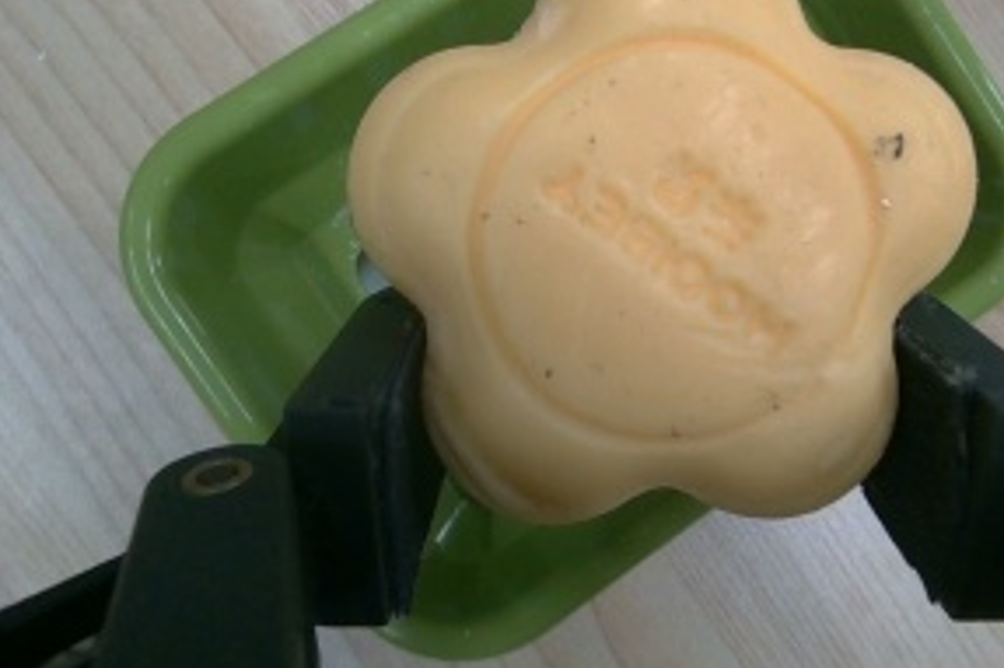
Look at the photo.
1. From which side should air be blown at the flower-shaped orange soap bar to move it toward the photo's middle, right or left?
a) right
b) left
a
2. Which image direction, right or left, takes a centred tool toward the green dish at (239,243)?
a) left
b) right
a
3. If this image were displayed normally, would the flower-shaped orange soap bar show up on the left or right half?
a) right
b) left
a
